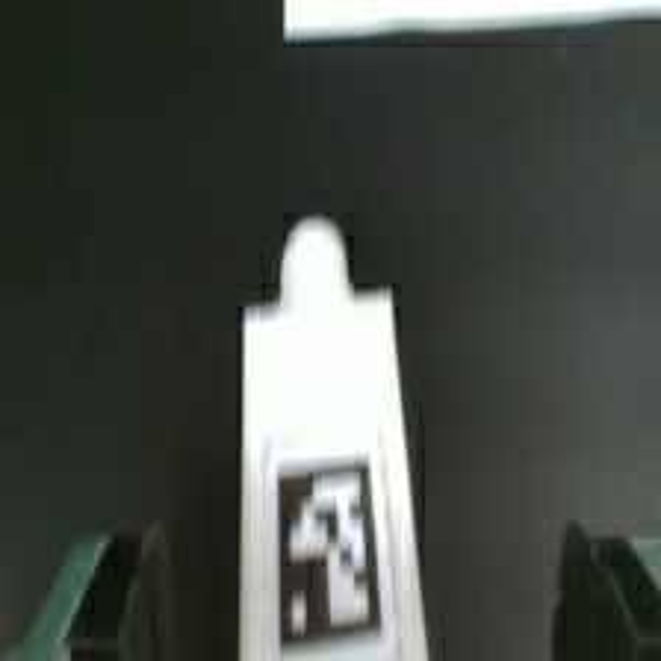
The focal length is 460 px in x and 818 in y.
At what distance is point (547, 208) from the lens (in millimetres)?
157

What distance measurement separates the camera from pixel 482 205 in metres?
0.16

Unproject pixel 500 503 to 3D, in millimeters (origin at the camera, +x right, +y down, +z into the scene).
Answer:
(46, 28, 129)

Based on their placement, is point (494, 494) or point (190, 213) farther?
point (190, 213)

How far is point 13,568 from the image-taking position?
12.3 centimetres

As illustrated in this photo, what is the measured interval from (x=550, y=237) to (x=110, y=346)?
0.463 ft

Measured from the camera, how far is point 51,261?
0.15 meters

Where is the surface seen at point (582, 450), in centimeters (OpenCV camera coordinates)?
(7.1, 2.0, 13.4)

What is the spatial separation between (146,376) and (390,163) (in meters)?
0.09

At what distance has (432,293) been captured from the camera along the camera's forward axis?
148 mm

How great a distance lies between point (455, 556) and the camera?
0.410 feet

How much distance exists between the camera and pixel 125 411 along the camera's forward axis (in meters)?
0.14

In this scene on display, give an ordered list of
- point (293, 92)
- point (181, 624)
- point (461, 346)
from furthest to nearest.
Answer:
point (293, 92), point (461, 346), point (181, 624)

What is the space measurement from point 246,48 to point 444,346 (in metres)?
0.10

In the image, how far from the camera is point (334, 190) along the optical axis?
0.521ft

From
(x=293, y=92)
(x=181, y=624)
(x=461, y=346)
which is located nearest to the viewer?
(x=181, y=624)

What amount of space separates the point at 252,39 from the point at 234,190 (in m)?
0.04

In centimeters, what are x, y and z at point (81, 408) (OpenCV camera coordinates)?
(-7.4, 1.4, 13.6)

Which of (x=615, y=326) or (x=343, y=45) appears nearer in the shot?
(x=615, y=326)

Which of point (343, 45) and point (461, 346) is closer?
point (461, 346)

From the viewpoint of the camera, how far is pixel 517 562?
125 millimetres

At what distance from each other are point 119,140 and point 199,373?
6.2 centimetres
